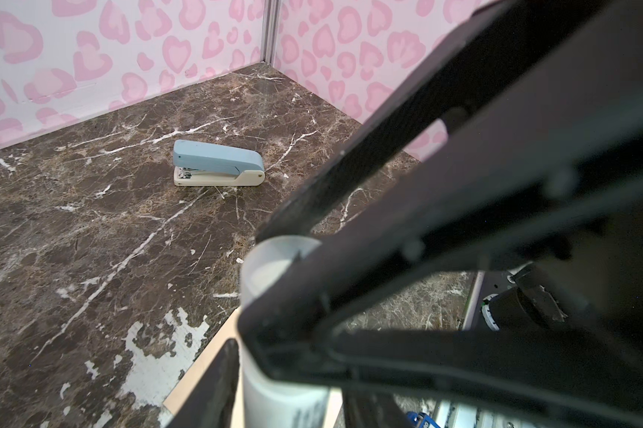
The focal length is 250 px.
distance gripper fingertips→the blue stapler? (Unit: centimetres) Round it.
35

